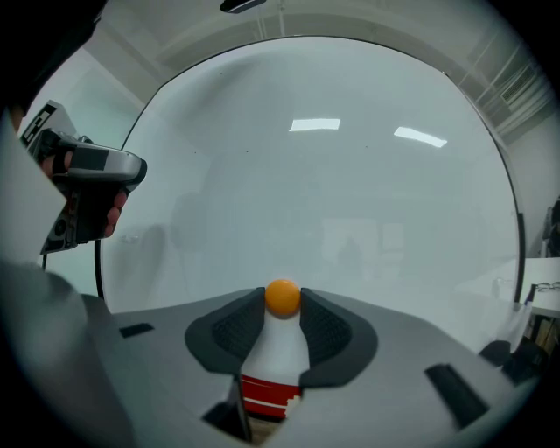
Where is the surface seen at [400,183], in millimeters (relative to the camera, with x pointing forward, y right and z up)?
(119, 137, 47)

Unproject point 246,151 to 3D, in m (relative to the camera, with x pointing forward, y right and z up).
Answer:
(0.154, -0.046, 0.093)

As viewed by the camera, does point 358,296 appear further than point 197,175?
No

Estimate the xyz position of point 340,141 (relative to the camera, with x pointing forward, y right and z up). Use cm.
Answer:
(13.6, 7.1, 10.0)

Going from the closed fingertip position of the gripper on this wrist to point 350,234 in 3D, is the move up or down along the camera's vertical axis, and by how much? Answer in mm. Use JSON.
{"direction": "up", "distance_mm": 43}

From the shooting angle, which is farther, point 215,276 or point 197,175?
point 197,175

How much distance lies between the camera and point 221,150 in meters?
0.160

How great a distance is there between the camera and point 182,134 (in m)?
0.184

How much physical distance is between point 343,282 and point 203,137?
27.4 centimetres

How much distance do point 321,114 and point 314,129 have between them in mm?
37

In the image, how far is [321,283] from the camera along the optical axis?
0.396ft

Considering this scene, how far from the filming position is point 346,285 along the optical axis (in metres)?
0.114

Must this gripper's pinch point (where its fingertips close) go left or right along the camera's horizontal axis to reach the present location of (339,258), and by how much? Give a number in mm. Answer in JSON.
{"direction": "right", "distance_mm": 61}

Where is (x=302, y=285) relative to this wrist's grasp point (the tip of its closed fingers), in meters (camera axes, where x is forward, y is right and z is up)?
(0.013, 0.027, -0.006)

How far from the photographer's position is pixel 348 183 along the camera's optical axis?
0.421 ft

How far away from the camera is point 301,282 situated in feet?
0.390

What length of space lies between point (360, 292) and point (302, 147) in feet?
0.568

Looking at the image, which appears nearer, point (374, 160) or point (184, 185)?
point (374, 160)

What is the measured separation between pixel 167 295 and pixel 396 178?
1.066ft

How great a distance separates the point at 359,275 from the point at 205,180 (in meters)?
0.209

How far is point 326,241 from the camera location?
0.122m

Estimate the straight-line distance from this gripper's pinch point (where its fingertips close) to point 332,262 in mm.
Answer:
59

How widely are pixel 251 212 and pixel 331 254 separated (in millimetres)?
92

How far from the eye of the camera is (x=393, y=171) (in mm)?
122

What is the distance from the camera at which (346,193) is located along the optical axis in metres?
0.127
